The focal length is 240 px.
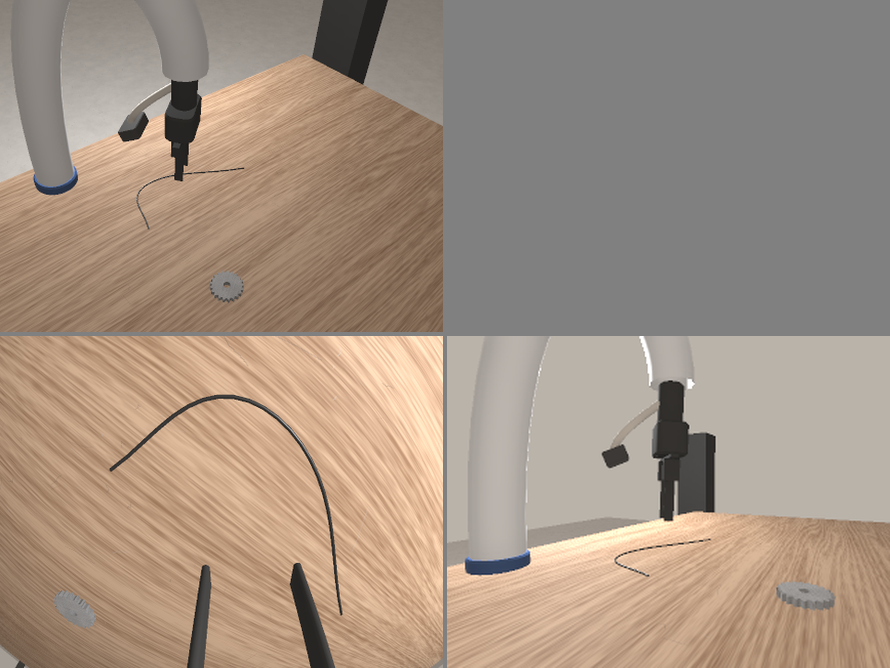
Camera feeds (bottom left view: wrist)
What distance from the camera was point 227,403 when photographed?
0.150 m

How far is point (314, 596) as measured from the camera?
0.697ft

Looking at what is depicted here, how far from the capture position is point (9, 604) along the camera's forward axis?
26.7cm

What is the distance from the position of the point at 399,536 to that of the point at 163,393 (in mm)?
244

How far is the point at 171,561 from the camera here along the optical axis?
0.201m

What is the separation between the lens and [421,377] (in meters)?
0.128

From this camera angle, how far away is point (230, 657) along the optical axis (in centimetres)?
25.9

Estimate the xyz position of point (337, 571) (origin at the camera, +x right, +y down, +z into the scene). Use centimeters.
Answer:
(11.0, 6.7, 20.0)

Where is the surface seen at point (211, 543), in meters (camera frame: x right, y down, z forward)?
(-0.008, 0.035, 0.192)

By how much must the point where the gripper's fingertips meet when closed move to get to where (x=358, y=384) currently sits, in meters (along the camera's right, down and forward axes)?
(0.084, -0.126, 0.017)

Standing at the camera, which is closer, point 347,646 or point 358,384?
point 358,384

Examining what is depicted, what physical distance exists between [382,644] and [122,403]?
0.446 meters

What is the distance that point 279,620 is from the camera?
0.745 ft

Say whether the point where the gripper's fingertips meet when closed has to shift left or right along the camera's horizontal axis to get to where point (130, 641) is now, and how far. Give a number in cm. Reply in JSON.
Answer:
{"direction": "left", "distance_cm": 13.7}

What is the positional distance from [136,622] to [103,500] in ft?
0.505

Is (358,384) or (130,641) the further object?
(130,641)

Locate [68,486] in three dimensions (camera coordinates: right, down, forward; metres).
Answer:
(-0.135, -0.013, 0.178)

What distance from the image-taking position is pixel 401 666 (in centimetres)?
29.9

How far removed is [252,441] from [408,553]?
0.204 metres

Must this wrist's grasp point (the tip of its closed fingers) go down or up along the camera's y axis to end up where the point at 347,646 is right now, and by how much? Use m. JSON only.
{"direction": "down", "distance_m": 0.162}

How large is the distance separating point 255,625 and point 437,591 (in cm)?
27.0

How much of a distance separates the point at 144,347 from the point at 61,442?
10.3 centimetres

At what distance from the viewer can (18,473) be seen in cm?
17.5
